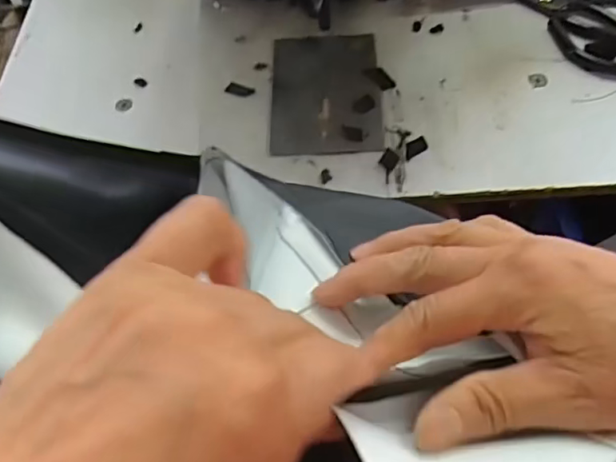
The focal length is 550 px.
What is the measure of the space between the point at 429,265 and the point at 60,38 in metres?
0.469

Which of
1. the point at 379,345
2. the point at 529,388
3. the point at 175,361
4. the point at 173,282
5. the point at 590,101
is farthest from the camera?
the point at 590,101

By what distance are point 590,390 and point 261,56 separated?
1.352ft

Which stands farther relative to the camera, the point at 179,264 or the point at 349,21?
the point at 349,21

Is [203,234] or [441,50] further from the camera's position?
[441,50]

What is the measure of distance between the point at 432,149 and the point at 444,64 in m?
0.097

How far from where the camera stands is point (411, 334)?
0.691ft

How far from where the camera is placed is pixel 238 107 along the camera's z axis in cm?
47.8

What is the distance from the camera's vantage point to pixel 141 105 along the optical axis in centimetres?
48.8

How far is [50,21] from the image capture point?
1.810 ft

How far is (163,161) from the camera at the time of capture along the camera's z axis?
15.57 inches

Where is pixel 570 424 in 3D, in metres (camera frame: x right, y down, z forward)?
(0.091, 0.067, 0.188)

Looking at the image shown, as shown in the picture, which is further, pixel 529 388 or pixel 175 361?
pixel 529 388

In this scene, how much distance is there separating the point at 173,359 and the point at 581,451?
0.468 ft

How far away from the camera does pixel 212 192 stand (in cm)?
36.6

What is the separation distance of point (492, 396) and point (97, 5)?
21.63 inches

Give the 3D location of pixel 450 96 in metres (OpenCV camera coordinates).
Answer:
(0.120, -0.114, 0.462)

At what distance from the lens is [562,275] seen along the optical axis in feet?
0.632

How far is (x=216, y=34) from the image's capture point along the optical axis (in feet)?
1.736

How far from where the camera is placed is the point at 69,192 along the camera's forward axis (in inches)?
12.38

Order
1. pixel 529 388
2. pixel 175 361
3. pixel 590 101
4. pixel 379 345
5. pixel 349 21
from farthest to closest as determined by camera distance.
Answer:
1. pixel 349 21
2. pixel 590 101
3. pixel 379 345
4. pixel 529 388
5. pixel 175 361

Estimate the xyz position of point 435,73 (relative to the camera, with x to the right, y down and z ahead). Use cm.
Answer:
(11.2, -13.7, 47.7)

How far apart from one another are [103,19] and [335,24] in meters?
0.233
